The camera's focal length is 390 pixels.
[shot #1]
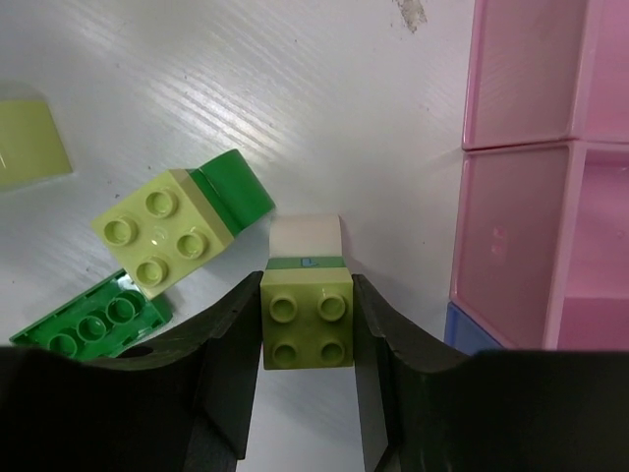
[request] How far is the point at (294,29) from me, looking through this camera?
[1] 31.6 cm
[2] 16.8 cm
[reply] [2] 16.8 cm
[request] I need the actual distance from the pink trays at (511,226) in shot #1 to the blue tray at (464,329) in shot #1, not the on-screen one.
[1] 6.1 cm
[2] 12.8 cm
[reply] [1] 6.1 cm
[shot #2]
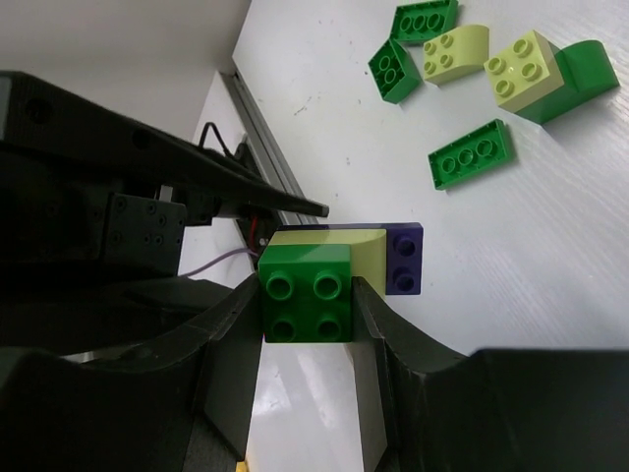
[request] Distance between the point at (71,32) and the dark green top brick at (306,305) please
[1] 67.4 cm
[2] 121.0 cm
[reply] [1] 67.4 cm
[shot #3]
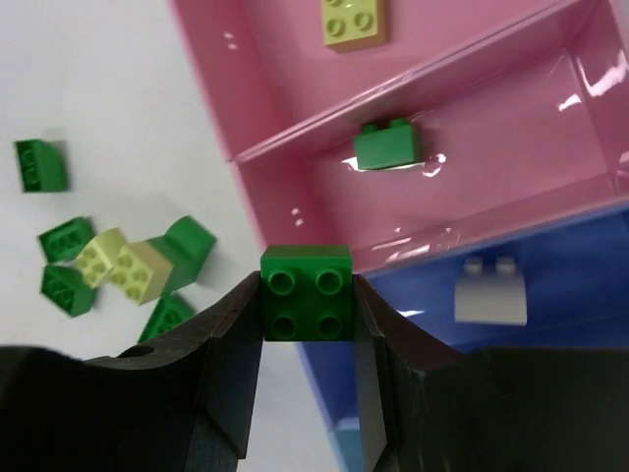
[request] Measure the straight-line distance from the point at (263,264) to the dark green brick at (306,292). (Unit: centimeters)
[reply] 1.7 cm
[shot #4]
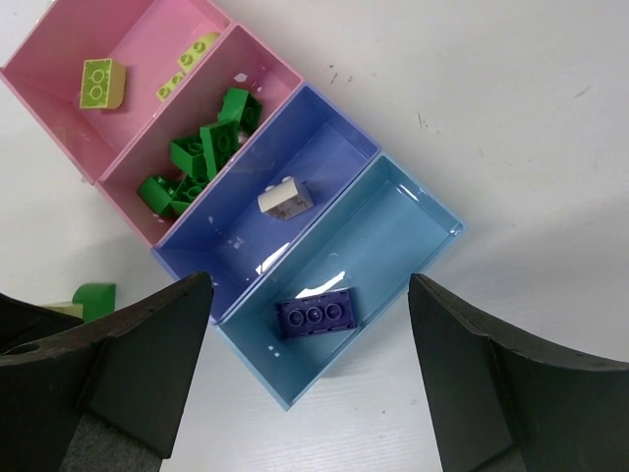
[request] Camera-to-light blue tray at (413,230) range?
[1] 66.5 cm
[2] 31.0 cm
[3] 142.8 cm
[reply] [2] 31.0 cm
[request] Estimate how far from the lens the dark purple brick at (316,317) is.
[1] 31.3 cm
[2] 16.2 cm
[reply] [1] 31.3 cm
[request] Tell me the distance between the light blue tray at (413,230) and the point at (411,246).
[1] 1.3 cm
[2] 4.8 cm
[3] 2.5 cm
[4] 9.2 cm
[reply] [1] 1.3 cm
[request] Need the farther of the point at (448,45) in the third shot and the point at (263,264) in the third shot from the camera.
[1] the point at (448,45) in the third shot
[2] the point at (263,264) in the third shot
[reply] [1] the point at (448,45) in the third shot
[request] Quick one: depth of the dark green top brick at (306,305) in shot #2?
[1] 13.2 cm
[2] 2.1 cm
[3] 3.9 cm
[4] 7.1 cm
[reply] [1] 13.2 cm
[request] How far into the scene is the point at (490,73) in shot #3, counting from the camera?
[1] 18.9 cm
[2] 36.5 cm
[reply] [1] 18.9 cm
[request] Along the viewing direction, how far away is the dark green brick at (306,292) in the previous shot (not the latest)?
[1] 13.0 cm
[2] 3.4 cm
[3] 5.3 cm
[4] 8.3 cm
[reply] [1] 13.0 cm
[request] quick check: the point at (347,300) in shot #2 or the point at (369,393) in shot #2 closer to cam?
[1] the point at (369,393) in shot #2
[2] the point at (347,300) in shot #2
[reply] [1] the point at (369,393) in shot #2
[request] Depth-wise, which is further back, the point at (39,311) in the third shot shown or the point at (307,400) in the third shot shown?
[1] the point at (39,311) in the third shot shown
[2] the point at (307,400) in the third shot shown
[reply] [1] the point at (39,311) in the third shot shown
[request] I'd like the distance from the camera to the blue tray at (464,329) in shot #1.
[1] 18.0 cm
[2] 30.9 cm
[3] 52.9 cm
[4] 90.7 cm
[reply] [1] 18.0 cm
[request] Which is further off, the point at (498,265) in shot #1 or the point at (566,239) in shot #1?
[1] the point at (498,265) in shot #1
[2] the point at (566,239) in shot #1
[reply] [1] the point at (498,265) in shot #1
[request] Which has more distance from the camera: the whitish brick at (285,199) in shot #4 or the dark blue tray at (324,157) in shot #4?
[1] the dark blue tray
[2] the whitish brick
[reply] [1] the dark blue tray
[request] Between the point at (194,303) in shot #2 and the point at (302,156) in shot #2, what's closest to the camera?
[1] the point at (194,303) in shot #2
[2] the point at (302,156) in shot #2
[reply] [1] the point at (194,303) in shot #2
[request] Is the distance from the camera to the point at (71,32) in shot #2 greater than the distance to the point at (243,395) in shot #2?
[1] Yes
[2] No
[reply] [1] Yes
